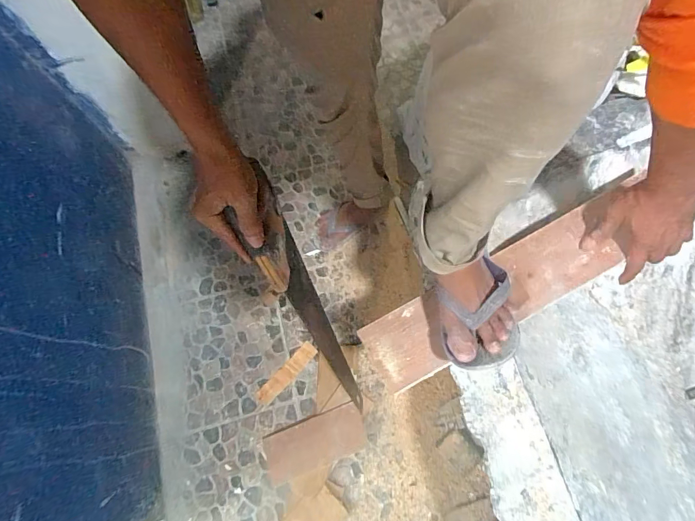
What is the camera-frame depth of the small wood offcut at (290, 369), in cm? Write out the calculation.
Edge pixels: (314, 346), (258, 403)
Actual size parallel to the image plane ~ 20.8 cm
Size in the image = sqrt((314 - 258)**2 + (403 - 346)**2) = 80 px
Focal length ~ 390 px
Distance from the camera = focal length * actual size / size in the image = 390 * 20.8 / 80 = 101.4 cm
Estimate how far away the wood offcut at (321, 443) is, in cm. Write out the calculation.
Edge pixels: (265, 461), (365, 423)
Actual size parallel to the image plane ~ 25.2 cm
Size in the image = sqrt((365 - 265)**2 + (461 - 423)**2) = 107 px
Distance from the camera = focal length * actual size / size in the image = 390 * 25.2 / 107 = 91.9 cm
